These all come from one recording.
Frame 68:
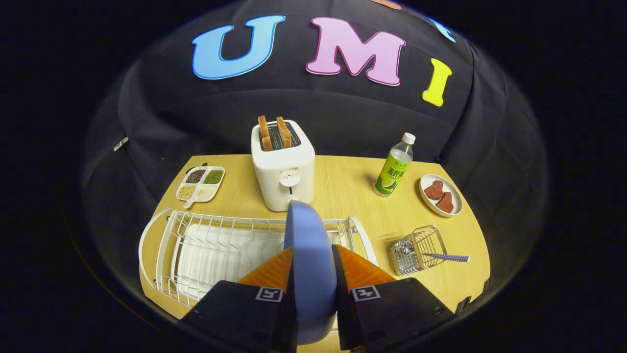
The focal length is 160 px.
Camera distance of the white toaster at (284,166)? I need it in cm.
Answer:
The white toaster at (284,166) sits about 27.3 cm away.
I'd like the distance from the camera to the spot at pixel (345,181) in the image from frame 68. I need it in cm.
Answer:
47.2 cm or so.
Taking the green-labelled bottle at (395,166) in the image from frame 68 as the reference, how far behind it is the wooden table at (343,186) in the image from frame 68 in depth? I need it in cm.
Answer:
About 10.2 cm further away.
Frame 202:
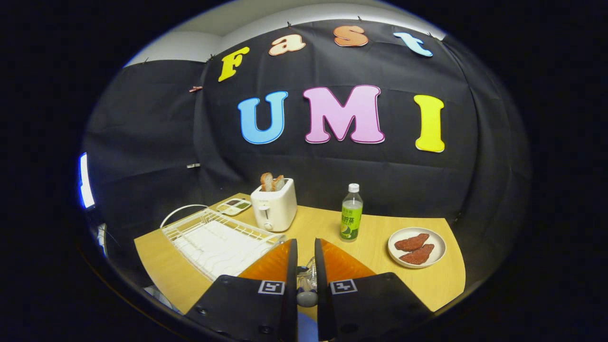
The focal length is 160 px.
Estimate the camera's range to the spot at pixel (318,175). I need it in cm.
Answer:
Roughly 71.2 cm.
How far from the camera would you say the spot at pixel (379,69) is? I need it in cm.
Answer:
I'd say 47.6 cm.
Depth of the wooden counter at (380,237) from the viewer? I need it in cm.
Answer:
It's roughly 44.1 cm from the lens.
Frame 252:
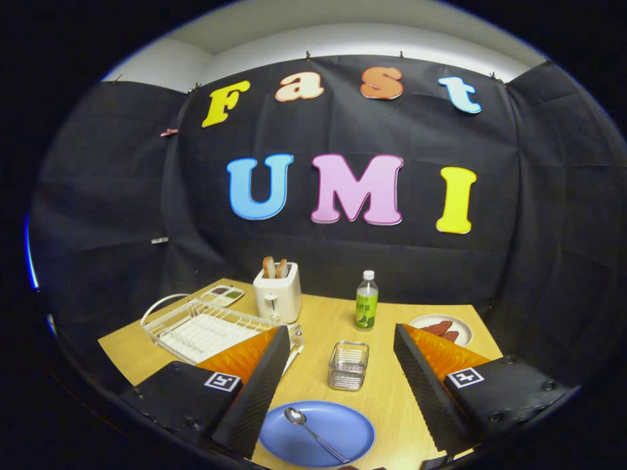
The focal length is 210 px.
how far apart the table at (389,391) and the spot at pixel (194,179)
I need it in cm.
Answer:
Straight line: 122.6 cm.
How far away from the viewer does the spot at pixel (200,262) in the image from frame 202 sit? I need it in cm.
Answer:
Estimated at 31.1 cm.
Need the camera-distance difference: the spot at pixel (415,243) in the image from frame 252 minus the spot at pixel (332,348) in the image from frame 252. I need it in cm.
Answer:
By about 26.2 cm.
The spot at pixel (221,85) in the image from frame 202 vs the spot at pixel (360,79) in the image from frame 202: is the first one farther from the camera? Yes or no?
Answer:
yes
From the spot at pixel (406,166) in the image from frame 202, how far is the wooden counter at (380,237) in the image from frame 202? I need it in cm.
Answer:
Approximately 36.1 cm.
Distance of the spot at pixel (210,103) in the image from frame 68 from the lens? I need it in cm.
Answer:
I'd estimate 37.8 cm.
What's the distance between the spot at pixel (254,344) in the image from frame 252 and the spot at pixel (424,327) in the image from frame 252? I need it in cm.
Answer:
Close to 59.4 cm.
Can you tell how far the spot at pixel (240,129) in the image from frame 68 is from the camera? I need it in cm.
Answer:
The camera is 48.8 cm from the spot at pixel (240,129) in the image from frame 68.
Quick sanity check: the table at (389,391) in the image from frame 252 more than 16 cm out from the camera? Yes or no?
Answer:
yes
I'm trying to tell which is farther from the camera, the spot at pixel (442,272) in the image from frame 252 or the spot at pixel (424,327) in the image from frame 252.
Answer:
The spot at pixel (442,272) in the image from frame 252 lies farther out.
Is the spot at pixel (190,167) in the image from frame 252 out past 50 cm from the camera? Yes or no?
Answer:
yes
